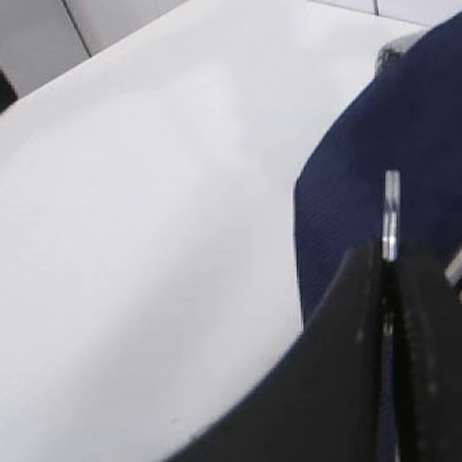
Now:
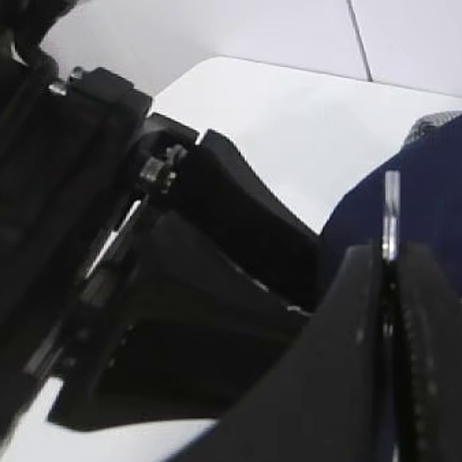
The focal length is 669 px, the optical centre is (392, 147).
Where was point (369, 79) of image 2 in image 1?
[376, 13]
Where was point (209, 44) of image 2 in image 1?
out of view
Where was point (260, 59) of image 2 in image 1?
out of view
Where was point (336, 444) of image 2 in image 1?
on the gripper
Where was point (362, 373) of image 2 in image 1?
on the gripper
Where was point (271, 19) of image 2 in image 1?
out of view
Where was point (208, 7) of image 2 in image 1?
out of view
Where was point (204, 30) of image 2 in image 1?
out of view
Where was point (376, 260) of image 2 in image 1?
on the gripper
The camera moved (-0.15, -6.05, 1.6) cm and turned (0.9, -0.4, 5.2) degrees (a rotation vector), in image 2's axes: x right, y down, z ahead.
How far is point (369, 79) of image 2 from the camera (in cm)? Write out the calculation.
Same point in image 1: (376, 13)
Lens distortion: small
Without the rotation = (376, 13) rotated by (-0.9, 0.4, -5.2) degrees = (369, 26)
Parallax in y = 26 − 79 = -53 px
Pixels from centre = 26 − 147 = -121 px
Depth = (focal length × move down − pixels from centre × move ahead) ÷ parallax = (669 × (-6.05) − (-121) × 1.6) ÷ (-53) = (-4047.45 − (-193.6)) ÷ (-53) = -3853.85 ÷ (-53) = 72.7 cm
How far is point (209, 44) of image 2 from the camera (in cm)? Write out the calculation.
Same point in image 1: out of view, so can't triangulate
Estimated depth ≈ 82.5 cm
